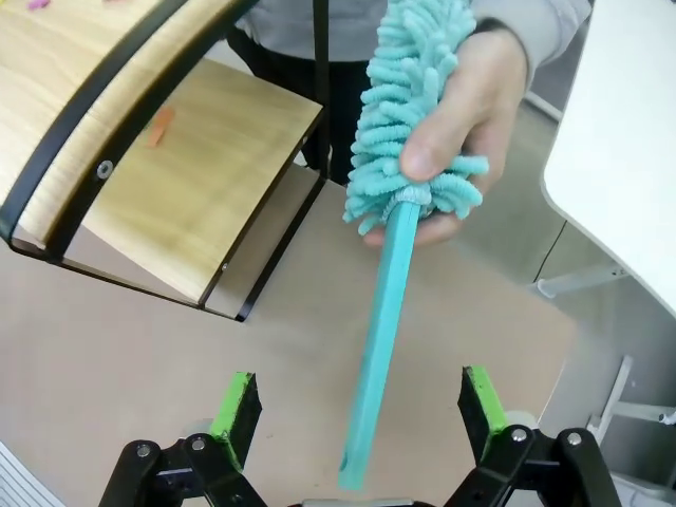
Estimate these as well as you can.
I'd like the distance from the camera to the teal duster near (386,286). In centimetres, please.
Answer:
Looks like 16.5 cm.
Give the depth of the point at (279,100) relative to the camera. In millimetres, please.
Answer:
That's 319 mm.
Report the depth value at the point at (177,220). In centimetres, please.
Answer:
About 29.4 cm from the camera.
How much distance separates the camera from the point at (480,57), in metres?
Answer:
That's 0.162 m.
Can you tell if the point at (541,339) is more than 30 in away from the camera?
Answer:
no
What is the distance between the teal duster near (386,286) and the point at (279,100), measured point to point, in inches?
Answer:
roughly 9.1 in
